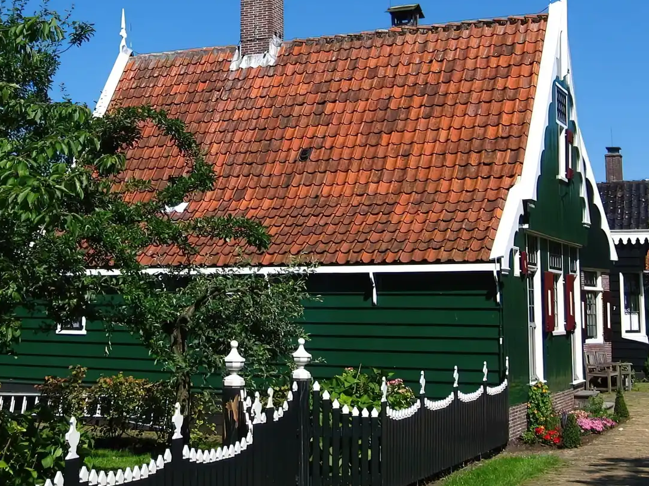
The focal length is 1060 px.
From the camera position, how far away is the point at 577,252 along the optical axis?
76.6 ft

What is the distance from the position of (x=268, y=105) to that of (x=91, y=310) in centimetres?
1132

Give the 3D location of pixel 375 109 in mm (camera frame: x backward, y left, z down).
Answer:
(-19411, -918, -2435)

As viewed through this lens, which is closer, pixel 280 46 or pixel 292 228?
pixel 292 228

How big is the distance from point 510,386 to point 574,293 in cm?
629

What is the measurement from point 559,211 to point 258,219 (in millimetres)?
6411

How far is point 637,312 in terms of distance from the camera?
35322 mm

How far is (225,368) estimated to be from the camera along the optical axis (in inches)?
498

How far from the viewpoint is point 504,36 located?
19.4 meters

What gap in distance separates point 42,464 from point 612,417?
14.4 metres

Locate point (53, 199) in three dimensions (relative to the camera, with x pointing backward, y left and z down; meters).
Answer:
(-6.82, 1.77, -0.28)

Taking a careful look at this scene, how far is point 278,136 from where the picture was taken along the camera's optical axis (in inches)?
778

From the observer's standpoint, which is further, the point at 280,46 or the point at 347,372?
the point at 280,46

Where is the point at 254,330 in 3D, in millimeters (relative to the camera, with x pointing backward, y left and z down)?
(-13491, 895, 1101)

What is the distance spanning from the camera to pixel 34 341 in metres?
19.7

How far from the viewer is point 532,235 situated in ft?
64.1

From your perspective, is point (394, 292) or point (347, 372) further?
point (394, 292)

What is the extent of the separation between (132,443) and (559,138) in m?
10.2

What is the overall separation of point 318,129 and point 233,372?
9784 mm

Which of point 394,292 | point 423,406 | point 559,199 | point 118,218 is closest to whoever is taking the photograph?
point 118,218

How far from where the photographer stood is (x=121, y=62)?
22.5 meters

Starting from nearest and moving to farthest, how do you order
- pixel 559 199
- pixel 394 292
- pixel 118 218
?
pixel 118 218 < pixel 394 292 < pixel 559 199

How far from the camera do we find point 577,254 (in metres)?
23.4
